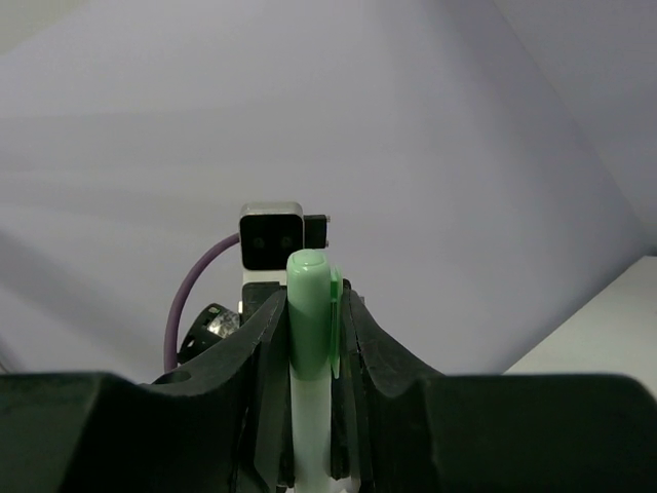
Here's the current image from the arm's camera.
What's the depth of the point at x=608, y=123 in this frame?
About 27.0 inches.
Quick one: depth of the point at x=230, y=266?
About 24.5 inches.
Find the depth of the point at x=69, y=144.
About 22.8 inches.
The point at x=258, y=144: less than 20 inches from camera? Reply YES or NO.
NO.
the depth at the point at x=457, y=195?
About 27.8 inches.
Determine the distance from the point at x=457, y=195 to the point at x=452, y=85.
About 7.4 inches.
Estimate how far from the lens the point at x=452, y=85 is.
About 27.4 inches.
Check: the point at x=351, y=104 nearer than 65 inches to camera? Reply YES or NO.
YES.
